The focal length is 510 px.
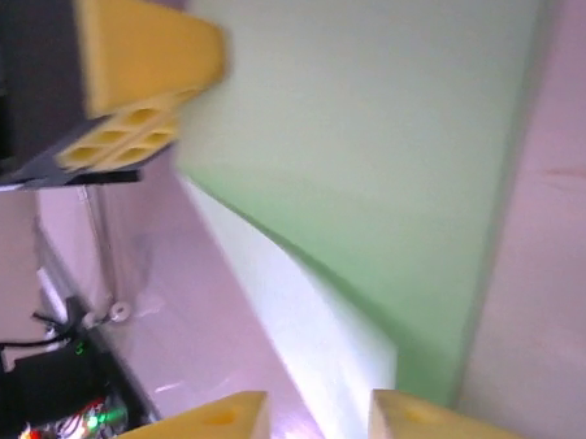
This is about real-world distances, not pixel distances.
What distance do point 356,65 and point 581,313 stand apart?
84mm

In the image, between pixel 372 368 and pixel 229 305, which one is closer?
pixel 372 368

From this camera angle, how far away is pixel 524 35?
9.9cm

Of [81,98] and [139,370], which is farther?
[139,370]

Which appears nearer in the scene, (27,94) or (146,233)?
(27,94)

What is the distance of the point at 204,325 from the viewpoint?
0.833 feet

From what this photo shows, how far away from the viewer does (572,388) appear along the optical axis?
99mm

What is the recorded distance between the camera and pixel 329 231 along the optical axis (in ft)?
0.52

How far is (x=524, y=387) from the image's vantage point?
10.8 centimetres

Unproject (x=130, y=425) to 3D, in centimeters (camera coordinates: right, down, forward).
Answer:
(-12.2, 15.5, 38.3)

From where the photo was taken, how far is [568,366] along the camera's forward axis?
3.90 inches

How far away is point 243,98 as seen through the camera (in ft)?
0.63

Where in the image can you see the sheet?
(381, 117)

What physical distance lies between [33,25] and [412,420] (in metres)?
0.14

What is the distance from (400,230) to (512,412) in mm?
51

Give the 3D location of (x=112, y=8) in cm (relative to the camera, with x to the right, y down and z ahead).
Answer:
(-4.7, -5.5, 13.6)

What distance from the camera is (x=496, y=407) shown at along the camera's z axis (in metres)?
0.11

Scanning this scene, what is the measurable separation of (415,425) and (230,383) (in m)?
0.17
